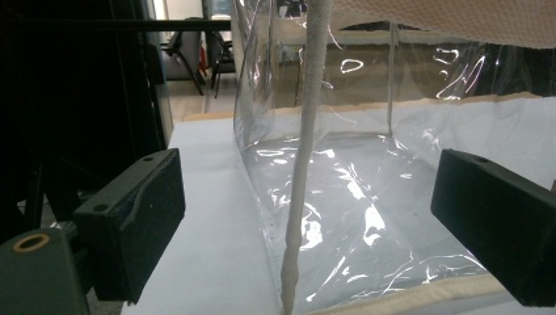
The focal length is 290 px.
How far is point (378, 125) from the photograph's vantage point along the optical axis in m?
0.434

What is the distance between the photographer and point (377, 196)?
0.265 meters

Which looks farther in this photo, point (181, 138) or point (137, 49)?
point (137, 49)

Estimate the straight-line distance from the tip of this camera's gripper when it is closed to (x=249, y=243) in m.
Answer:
0.118

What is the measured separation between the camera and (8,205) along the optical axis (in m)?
0.619

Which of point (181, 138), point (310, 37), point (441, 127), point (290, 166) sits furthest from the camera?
point (441, 127)

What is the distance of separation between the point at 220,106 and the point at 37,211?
1.515 m

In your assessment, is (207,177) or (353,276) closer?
(353,276)

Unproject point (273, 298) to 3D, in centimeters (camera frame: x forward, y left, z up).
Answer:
(17.1, 0.3, -8.5)

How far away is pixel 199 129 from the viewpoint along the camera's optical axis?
1.330 ft

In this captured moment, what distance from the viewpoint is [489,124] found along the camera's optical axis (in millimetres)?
450

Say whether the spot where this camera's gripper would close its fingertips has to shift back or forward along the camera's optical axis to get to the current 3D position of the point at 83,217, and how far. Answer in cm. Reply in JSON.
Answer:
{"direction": "back", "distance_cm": 5.4}

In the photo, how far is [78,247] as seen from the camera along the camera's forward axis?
0.062m

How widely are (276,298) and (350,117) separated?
350mm

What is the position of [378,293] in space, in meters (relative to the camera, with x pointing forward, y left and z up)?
(0.175, -0.062, -0.084)

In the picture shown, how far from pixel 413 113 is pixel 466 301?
0.376 meters

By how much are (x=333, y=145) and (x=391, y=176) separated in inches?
3.47

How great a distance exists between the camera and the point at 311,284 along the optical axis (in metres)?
0.181

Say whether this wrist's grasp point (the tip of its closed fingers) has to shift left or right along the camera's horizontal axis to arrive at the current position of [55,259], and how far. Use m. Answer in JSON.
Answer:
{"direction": "left", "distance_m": 0.050}

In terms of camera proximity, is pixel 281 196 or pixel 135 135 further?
pixel 135 135

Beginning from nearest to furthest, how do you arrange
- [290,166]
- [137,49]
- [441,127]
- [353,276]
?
1. [353,276]
2. [290,166]
3. [441,127]
4. [137,49]

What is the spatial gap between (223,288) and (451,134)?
385 mm

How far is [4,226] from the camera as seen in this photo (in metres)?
0.621

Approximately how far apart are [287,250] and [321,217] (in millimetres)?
112

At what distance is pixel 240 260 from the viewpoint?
0.646 ft

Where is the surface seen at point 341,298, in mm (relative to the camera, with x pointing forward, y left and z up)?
(172, -38, -85)

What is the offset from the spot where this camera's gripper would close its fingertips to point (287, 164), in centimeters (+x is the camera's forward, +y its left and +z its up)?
(20.6, -0.1, 0.0)
